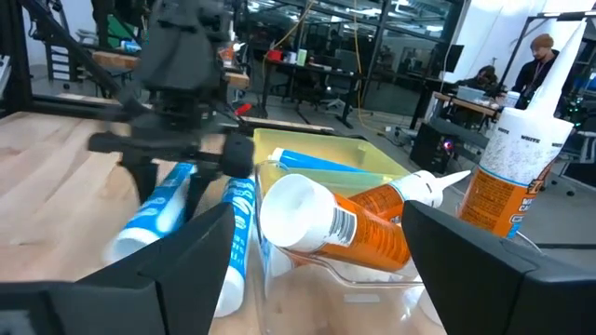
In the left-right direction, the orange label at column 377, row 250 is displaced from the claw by 50 mm to the right.
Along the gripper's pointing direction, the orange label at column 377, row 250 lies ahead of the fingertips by 94 mm.
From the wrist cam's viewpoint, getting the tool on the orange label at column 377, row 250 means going down.
